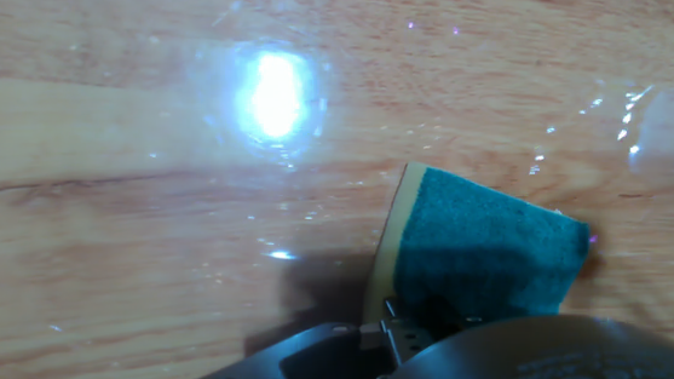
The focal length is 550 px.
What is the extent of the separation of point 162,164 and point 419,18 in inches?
4.93

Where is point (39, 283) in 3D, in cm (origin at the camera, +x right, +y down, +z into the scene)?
(-12.2, 3.9, 22.3)

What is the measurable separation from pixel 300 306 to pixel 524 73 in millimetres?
140

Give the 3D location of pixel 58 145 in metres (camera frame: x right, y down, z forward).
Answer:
(-0.114, -0.018, 0.223)

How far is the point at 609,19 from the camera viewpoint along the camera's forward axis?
0.244 metres

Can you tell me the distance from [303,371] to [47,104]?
168mm

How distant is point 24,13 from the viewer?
0.722ft

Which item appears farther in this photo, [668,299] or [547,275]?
[668,299]

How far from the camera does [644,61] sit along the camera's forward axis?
0.807ft

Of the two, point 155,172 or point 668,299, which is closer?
point 155,172

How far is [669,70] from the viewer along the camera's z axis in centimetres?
24.7

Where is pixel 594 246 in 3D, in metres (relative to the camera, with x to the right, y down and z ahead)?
(0.114, 0.025, 0.246)

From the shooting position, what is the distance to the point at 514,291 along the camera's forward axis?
22.4 cm

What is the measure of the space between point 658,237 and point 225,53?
20.7 centimetres

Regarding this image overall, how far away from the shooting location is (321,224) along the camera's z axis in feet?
0.766

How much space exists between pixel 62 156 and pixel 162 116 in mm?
44

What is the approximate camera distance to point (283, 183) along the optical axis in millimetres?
232

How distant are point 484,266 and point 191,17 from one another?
158 millimetres

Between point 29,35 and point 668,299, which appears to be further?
point 668,299

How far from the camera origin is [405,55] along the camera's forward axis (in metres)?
0.235

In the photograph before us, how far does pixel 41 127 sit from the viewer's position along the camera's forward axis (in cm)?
22.2
